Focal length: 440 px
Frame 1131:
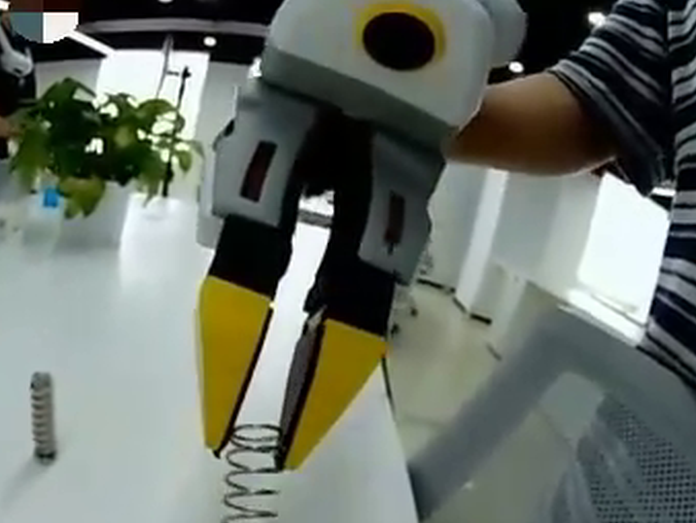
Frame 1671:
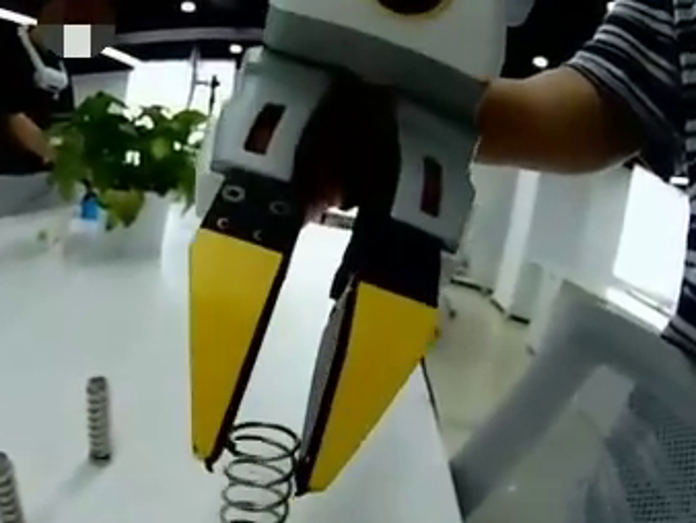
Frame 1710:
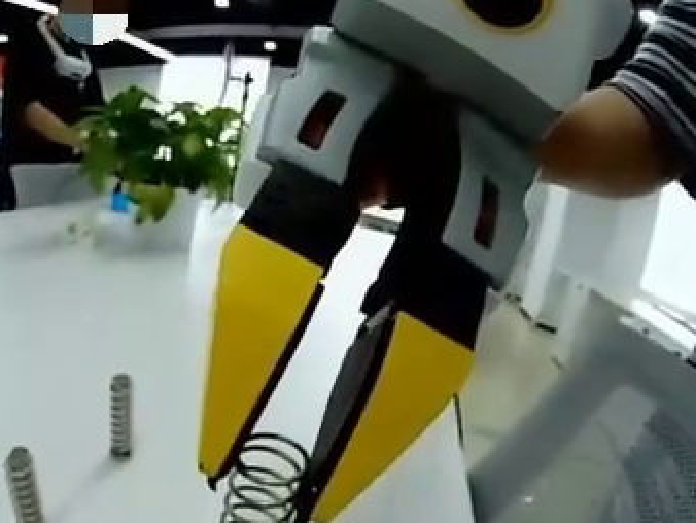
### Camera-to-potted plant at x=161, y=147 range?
75.8 cm

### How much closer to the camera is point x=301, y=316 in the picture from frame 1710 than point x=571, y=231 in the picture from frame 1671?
444.1 cm

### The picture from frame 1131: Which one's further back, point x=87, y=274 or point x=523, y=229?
Point x=523, y=229

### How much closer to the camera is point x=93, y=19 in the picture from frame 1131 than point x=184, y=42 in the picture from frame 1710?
78.1 cm

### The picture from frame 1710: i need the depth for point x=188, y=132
76.6 cm

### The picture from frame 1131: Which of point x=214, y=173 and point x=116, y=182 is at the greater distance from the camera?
Point x=116, y=182

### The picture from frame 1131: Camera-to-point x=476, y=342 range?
411.0 cm

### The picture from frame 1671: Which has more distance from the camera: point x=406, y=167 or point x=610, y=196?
Point x=610, y=196

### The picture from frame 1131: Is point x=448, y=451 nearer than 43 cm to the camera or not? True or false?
True

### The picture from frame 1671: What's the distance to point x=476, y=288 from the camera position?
559.5 cm

